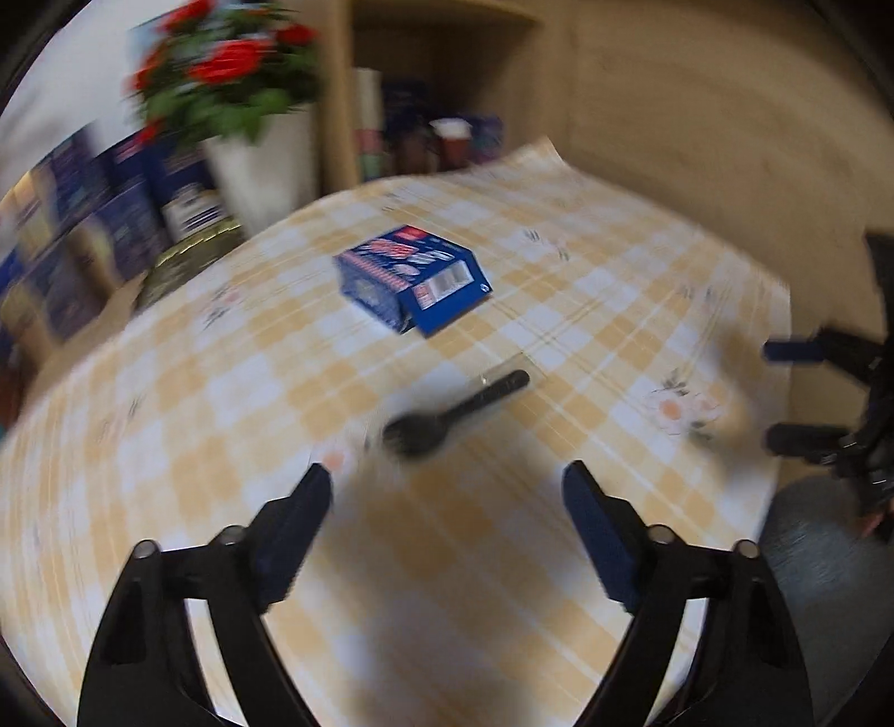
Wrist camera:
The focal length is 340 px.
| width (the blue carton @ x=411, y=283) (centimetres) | 9.5 |
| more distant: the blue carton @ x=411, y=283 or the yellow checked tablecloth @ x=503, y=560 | blue carton |
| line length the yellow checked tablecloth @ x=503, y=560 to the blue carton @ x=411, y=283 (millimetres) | 181 |
